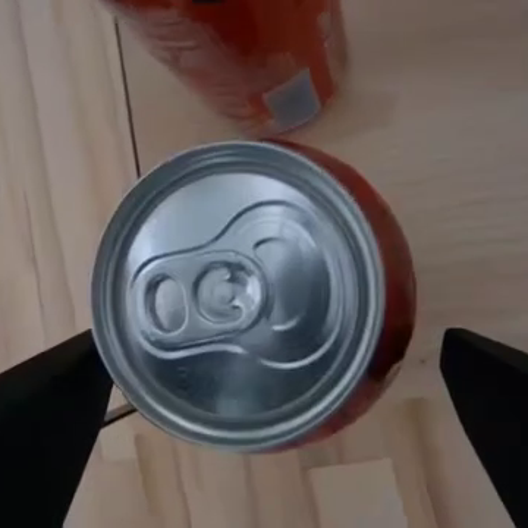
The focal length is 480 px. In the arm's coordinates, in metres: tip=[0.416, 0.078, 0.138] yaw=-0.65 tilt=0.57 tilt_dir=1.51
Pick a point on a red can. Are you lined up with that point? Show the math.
Red can: at (254, 294)
Spot straight below the gripper: (286, 351)
Offset right in the picture ≈ 0.001 m
Offset up in the picture ≈ 0.012 m
Picture right, in the arm's axes = (cos(yaw), sin(yaw)) = (cos(-0.65), sin(-0.65)) = (0.796, -0.605)
Picture up, in the arm's axes = (-sin(yaw), cos(yaw)) = (0.605, 0.796)
Move = offset right × picture right + offset up × picture up = 0.001 × (0.796, -0.605) + 0.012 × (0.605, 0.796) = (0.008, 0.009) m
New position = tip + move = (0.416, 0.078) + (0.008, 0.009) = (0.424, 0.087) m
Length of the move = √(0.008² + 0.009²) = 0.012 m
Lined up (within 0.02 m)? 0.012 < 0.02, so yes
